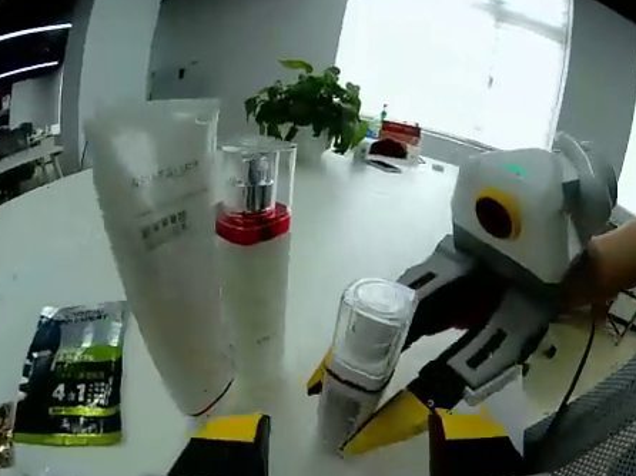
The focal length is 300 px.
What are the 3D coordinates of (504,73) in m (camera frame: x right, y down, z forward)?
(1.337, -1.313, 1.712)

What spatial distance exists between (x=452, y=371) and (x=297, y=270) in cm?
25.0

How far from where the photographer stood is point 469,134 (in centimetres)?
201.9

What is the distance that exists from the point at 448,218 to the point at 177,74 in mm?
3491

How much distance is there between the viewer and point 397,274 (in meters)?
0.374

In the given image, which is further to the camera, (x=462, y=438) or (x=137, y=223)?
(x=137, y=223)

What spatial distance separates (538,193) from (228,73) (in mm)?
3173

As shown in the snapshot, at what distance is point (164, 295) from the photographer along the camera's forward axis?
0.108 meters

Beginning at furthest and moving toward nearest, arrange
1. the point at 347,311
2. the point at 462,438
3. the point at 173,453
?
the point at 173,453
the point at 347,311
the point at 462,438

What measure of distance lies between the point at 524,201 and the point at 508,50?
247.6 centimetres

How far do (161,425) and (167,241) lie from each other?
0.143 metres

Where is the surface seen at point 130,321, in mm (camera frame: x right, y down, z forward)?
(-182, 72, 241)

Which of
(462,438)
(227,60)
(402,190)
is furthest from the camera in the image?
(227,60)

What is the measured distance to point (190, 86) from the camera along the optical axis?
282.8 cm

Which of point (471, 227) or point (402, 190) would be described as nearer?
point (471, 227)

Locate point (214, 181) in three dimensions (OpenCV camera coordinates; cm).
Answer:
(-4.6, -2.6, 12.8)

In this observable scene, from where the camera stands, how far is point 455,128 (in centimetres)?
205.5

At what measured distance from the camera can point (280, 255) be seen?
0.166 m

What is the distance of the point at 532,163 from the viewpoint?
114 mm

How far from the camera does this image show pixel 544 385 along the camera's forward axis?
1028mm

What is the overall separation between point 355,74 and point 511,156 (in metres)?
2.501

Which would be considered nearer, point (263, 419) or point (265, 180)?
point (263, 419)

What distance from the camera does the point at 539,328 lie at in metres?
0.119
